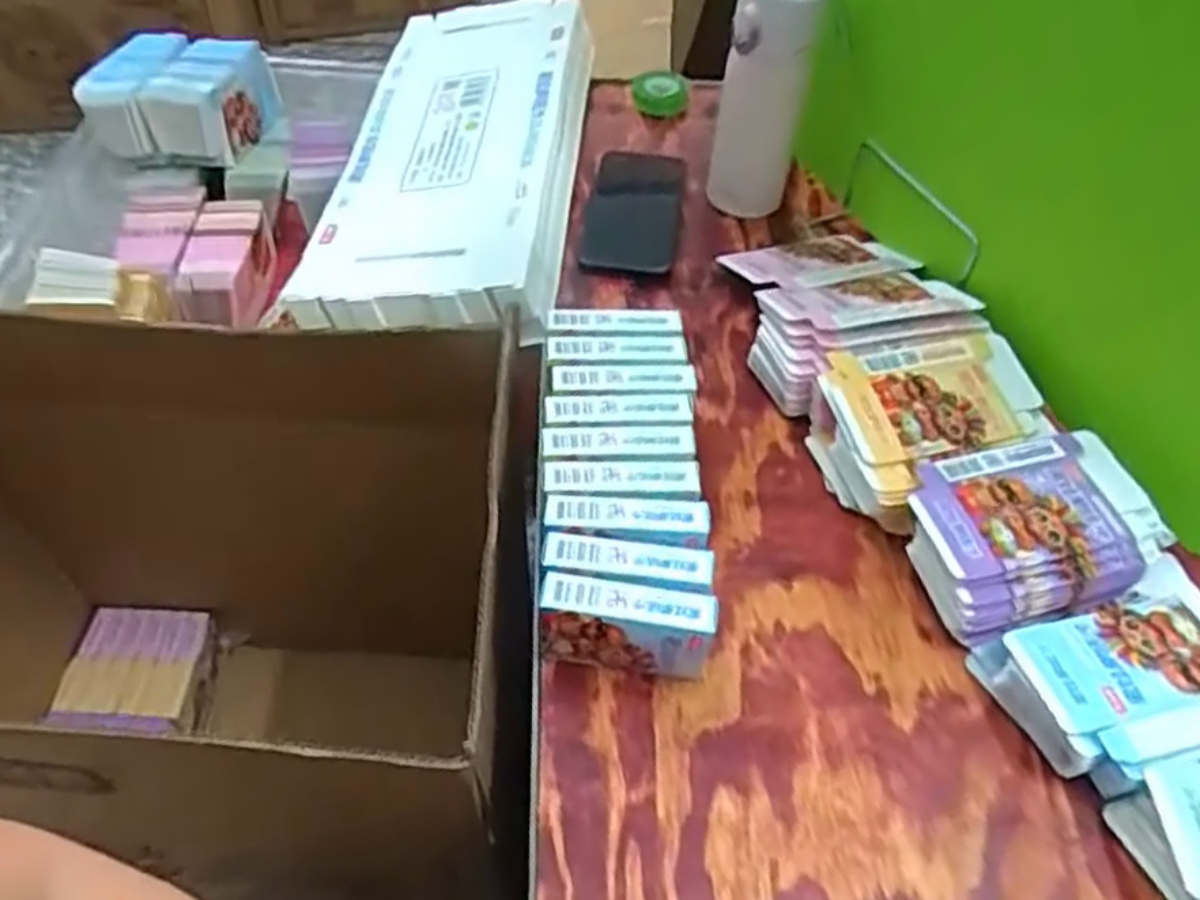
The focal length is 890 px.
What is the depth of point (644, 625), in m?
0.480
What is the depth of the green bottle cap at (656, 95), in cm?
89.6
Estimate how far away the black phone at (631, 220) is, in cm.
77.8
